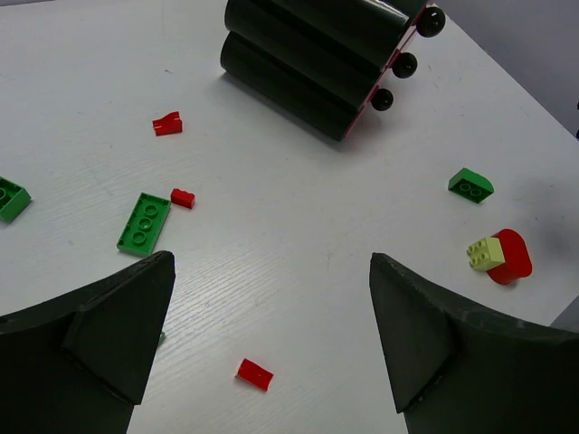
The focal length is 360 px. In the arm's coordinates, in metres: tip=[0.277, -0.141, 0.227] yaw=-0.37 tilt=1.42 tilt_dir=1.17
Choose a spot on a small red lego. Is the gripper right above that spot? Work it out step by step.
Small red lego: pixel (254, 374)
Going straight down, the gripper lands at: (222, 351)
Error right in the image: about 0.029 m
Error up in the image: about -0.020 m
Image right, in the arm's axes = (cos(yaw), sin(yaw)) = (cos(-0.37), sin(-0.37)) = (0.932, -0.362)
Image up, in the arm's axes = (-sin(yaw), cos(yaw)) = (0.362, 0.932)
Move = error right * image right + error up * image up = 0.029 * (0.932, -0.362) + (-0.020) * (0.362, 0.932) = (0.020, -0.029) m
Goal = tip + move = (0.277, -0.141) + (0.020, -0.029) = (0.297, -0.170) m
Distance to move = sqrt(0.020^2 + (-0.029)^2) = 0.035 m
Lined up (within 0.02 m)? 0.035 >= 0.02, so no
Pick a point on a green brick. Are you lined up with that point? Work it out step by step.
Green brick: pixel (143, 228)
Going straight down, the gripper lands at: (222, 351)
Error right in the image: about -0.091 m
Error up in the image: about 0.111 m
Image right, in the arm's axes = (cos(yaw), sin(yaw)) = (cos(-0.37), sin(-0.37)) = (0.932, -0.362)
Image up, in the arm's axes = (-sin(yaw), cos(yaw)) = (0.362, 0.932)
Move = error right * image right + error up * image up = -0.091 * (0.932, -0.362) + 0.111 * (0.362, 0.932) = (-0.045, 0.136) m
Goal = tip + move = (0.277, -0.141) + (-0.045, 0.136) = (0.232, -0.005) m
Distance to move = sqrt((-0.045)^2 + 0.136^2) = 0.143 m
Lined up (within 0.02 m)? 0.143 >= 0.02, so no
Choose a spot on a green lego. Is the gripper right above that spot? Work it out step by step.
Green lego: pixel (471, 185)
Going straight down, the gripper lands at: (222, 351)
Error right in the image: about 0.310 m
Error up in the image: about 0.222 m
Image right, in the arm's axes = (cos(yaw), sin(yaw)) = (cos(-0.37), sin(-0.37)) = (0.932, -0.362)
Image up, in the arm's axes = (-sin(yaw), cos(yaw)) = (0.362, 0.932)
Move = error right * image right + error up * image up = 0.310 * (0.932, -0.362) + 0.222 * (0.362, 0.932) = (0.369, 0.095) m
Goal = tip + move = (0.277, -0.141) + (0.369, 0.095) = (0.646, -0.046) m
Distance to move = sqrt(0.369^2 + 0.095^2) = 0.381 m
Lined up (within 0.02 m)? 0.381 >= 0.02, so no
